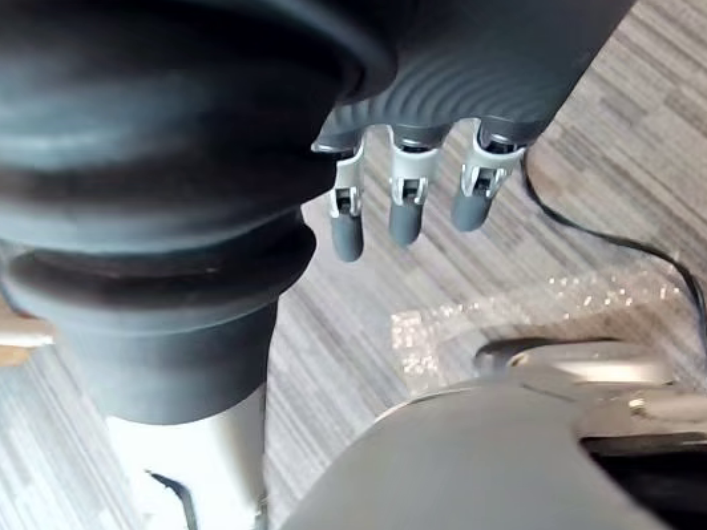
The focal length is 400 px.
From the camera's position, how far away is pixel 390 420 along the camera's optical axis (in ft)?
0.45

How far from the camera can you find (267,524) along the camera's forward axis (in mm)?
75

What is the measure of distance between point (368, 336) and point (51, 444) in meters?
0.82

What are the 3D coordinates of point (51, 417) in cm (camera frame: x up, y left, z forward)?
(-34.8, 68.6, 91.4)

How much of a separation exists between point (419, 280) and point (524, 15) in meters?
0.55

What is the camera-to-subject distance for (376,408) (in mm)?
621

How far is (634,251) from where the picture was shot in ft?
1.71

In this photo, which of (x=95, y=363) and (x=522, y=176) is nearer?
(x=95, y=363)

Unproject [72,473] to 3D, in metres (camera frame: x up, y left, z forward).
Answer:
(-0.462, 0.621, 0.884)

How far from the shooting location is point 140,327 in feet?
0.17

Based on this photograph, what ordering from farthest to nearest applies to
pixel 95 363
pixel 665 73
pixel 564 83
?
pixel 665 73 → pixel 564 83 → pixel 95 363

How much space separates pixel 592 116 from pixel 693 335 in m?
0.32

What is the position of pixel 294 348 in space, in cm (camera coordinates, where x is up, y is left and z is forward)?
(-14.0, 9.8, 66.5)

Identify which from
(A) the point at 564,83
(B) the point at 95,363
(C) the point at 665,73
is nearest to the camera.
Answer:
(B) the point at 95,363

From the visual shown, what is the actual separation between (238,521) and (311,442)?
63.5cm

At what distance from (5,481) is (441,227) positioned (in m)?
1.18

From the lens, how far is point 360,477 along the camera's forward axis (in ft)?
0.34

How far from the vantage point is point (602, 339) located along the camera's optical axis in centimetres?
52.8

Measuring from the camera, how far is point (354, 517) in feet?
0.30

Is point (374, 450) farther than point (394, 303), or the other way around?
point (394, 303)

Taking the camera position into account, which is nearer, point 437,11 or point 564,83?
point 437,11

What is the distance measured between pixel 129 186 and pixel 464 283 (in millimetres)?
573

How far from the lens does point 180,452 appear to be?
0.07 meters
